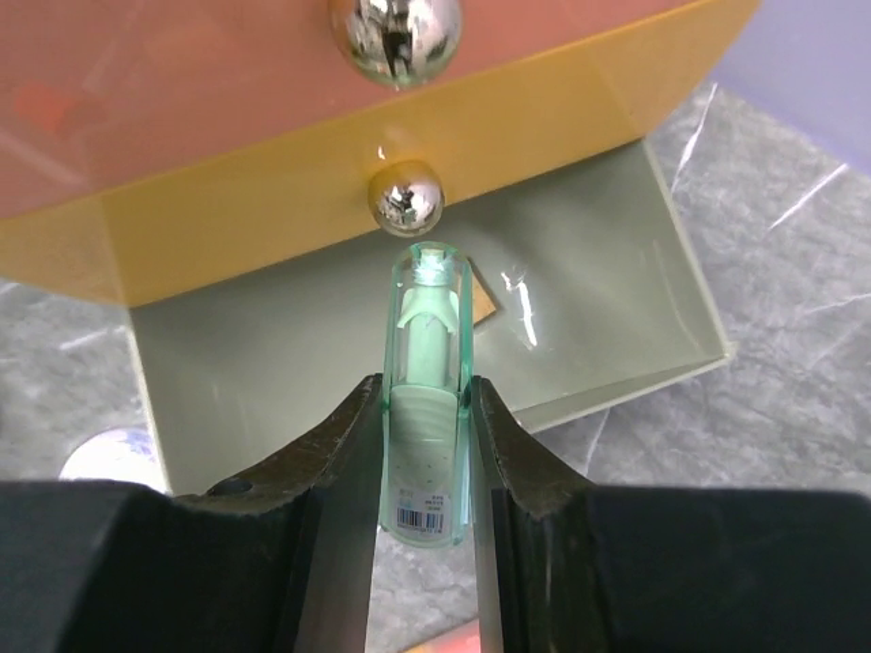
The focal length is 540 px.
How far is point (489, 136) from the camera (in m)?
0.159
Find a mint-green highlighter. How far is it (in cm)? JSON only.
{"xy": [428, 353], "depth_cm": 14.0}
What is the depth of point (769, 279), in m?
0.309
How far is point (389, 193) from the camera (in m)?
0.154
